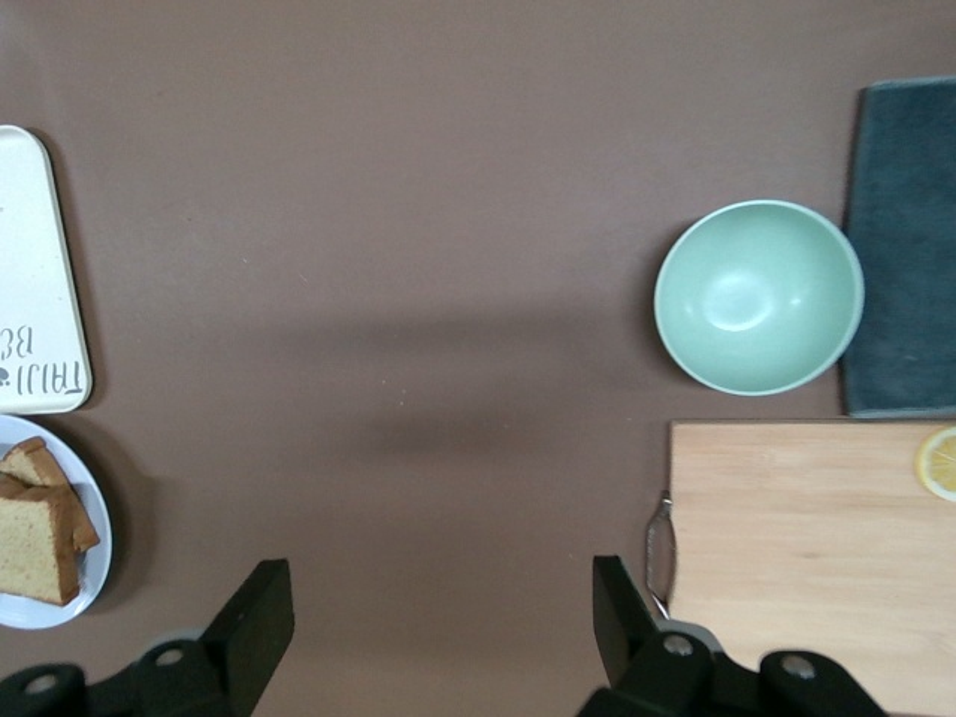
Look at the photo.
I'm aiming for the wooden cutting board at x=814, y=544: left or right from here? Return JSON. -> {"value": "right"}
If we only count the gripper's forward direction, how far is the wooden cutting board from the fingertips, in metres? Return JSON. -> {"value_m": 0.271}
